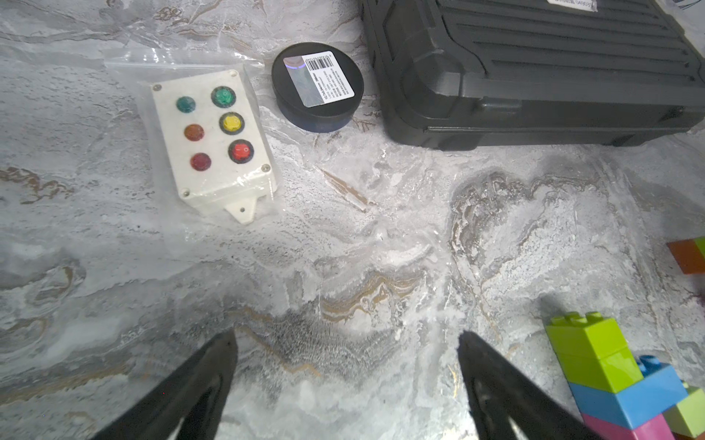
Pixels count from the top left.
- distance between the spot at (488, 320) and the white button box seen at (212, 137): 24.1 cm.
- distance from the spot at (195, 318) to the spot at (318, 279): 8.2 cm.
- the white button box seen at (212, 137) depth value: 16.3 cm.
- depth of the spot at (235, 407): 14.8 cm.
- the spot at (211, 99) camera distance: 17.0 cm.
- closer: the spot at (488, 320) or the spot at (195, 318): The spot at (195, 318).
- the spot at (318, 279)/the spot at (602, 169) closer to camera: The spot at (318, 279).
